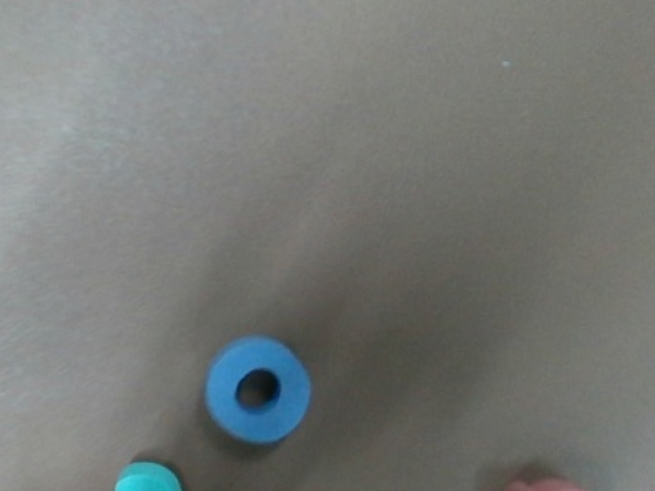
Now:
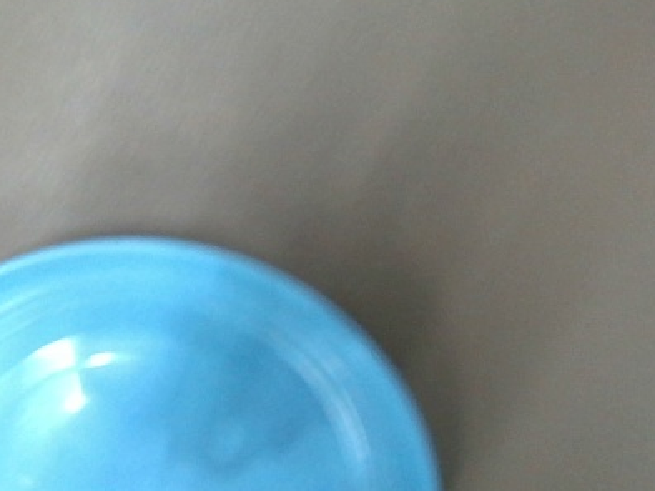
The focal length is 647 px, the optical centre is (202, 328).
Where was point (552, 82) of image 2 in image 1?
[118, 468]
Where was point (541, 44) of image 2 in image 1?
[104, 422]
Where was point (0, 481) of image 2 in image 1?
out of view
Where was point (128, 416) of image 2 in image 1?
out of view
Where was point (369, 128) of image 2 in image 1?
out of view
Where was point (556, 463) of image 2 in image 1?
out of view
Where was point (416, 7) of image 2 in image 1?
out of view
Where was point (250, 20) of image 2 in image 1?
out of view
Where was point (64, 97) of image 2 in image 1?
out of view
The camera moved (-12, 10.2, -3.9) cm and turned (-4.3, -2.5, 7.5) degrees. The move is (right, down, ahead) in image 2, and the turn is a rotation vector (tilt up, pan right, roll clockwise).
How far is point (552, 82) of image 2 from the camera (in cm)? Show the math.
Match in image 1: (118, 468)
Lens distortion: small
Without the rotation = (118, 468) rotated by (4.3, 2.5, -7.5) degrees = (163, 425)
Disparity in x = 163 - 552 = -389 px
Pixels from centre = 163 - 202 = -39 px
Depth = (focal length * move right - pixels from centre * move ahead) / disparity = (647 * (-12) - (-39) * (-3.9)) / (-389) = (-7764 - 152.1) / (-389) = -7916.1 / (-389) = 20.3 cm
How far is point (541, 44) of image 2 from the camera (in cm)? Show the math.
Match in image 1: (104, 422)
Lens distortion: small
Without the rotation = (104, 422) rotated by (4.3, 2.5, -7.5) degrees = (143, 383)
Disparity in x = 143 - 541 = -398 px
Pixels from centre = 143 - 202 = -59 px
Depth = (focal length * move right - pixels from centre * move ahead) / disparity = (647 * (-12) - (-59) * (-3.9)) / (-398) = (-7764 - 230.1) / (-398) = -7994.1 / (-398) = 20.1 cm
